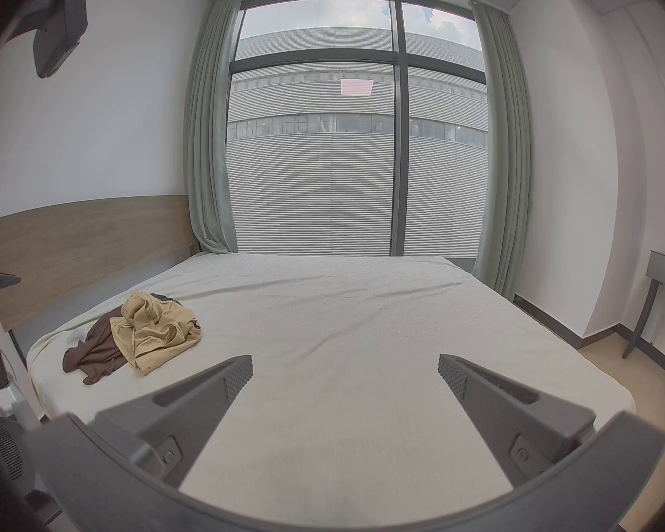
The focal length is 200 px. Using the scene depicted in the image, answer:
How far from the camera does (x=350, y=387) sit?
411 mm

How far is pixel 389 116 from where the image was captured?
4.283 feet

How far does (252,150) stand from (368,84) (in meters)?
1.077

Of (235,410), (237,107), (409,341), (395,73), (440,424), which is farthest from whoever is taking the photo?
(237,107)

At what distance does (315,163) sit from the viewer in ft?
4.688

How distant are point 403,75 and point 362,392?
1.887 metres

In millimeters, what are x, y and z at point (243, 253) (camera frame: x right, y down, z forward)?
(-714, -98, 1545)

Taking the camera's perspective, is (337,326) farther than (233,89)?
No

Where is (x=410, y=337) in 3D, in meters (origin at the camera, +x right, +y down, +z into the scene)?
(0.233, 0.218, 0.563)

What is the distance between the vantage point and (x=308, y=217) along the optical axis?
155.0 centimetres

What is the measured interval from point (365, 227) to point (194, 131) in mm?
1565

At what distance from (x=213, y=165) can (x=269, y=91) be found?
0.751m

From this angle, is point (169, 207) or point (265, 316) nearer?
point (265, 316)

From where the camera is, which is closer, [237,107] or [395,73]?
[395,73]

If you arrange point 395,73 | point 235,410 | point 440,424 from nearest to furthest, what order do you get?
point 440,424
point 235,410
point 395,73

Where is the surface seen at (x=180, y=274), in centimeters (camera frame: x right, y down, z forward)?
(-89.5, 6.0, 102.9)

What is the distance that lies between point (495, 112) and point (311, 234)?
5.830 feet

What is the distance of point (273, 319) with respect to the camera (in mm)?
672

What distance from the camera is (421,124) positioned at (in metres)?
1.212

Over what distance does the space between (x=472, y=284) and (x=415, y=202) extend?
0.751 meters

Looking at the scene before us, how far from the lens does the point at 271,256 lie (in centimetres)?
145.8

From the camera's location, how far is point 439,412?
319mm

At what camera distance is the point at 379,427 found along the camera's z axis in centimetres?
31.2
